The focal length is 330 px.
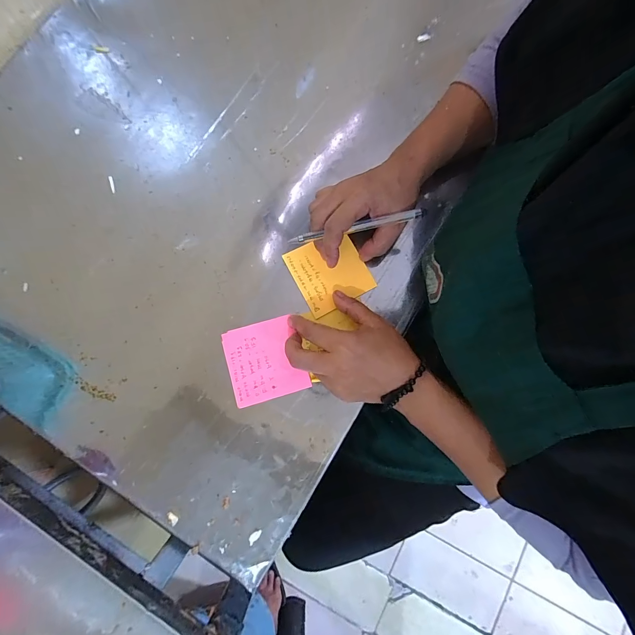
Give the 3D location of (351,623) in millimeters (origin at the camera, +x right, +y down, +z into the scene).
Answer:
(92, 842, 905)

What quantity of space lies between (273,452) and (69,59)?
552mm

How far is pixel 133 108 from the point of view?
16.02 inches

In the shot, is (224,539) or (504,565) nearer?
(224,539)

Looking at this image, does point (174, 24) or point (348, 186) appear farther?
point (174, 24)

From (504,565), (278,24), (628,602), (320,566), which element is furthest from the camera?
(504,565)

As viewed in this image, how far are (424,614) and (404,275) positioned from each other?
1010mm

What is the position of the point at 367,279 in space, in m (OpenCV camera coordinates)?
(0.053, -0.041, 0.351)

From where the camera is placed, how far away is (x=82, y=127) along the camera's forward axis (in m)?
0.400

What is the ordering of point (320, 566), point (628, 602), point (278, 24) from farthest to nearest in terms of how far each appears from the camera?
point (320, 566) → point (278, 24) → point (628, 602)

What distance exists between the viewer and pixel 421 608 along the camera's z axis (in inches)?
34.93

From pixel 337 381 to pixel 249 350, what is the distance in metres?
0.099

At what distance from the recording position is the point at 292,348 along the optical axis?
30.6 centimetres

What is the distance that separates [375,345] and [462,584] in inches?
38.85

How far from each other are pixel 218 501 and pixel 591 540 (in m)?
0.299

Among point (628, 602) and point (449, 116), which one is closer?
point (628, 602)

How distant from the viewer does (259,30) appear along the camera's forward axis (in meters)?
0.418

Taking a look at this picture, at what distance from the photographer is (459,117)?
1.067 feet

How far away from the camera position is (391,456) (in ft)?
1.440

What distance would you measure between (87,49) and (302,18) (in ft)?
0.926

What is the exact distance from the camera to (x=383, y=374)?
0.980ft

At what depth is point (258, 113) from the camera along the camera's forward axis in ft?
1.286

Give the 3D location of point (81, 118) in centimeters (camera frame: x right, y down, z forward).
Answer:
(-28.8, -24.3, 40.2)
